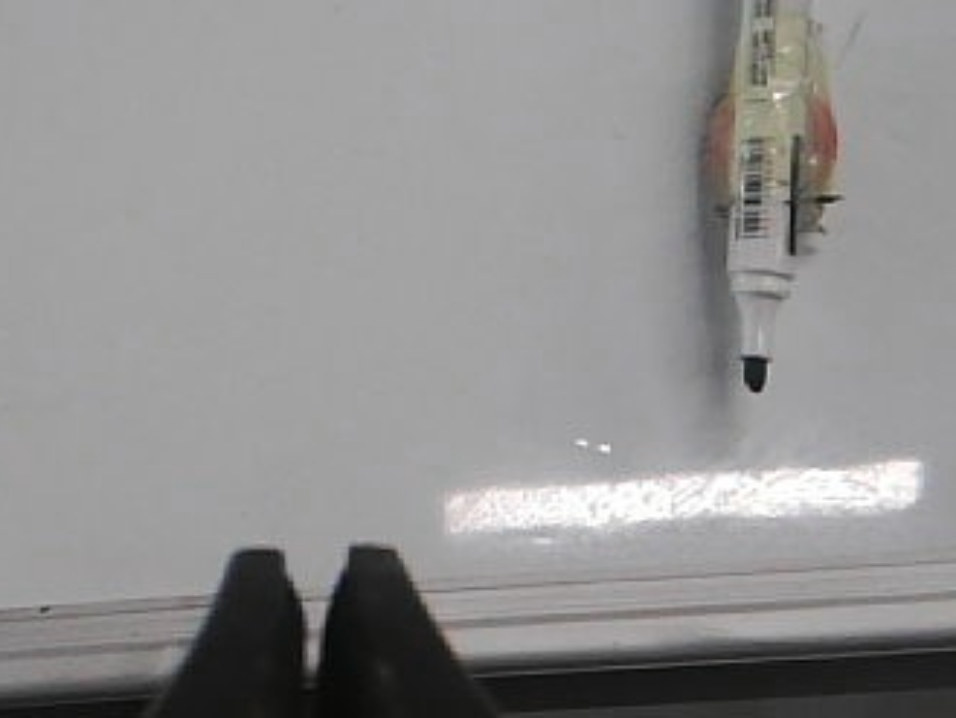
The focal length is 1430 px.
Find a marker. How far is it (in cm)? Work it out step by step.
Position in the image: (771, 129)
Endpoints: (722, 103), (826, 103)
Size in pixels = 826 - 722 = 104 px
Physical size ≈ 2.3 cm
Depth = focal length · physical size / size in pixels = 1430 · 2.3 / 104 = 31.6 cm
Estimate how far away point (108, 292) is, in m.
0.34
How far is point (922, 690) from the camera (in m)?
0.33
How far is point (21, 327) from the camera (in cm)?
34.0
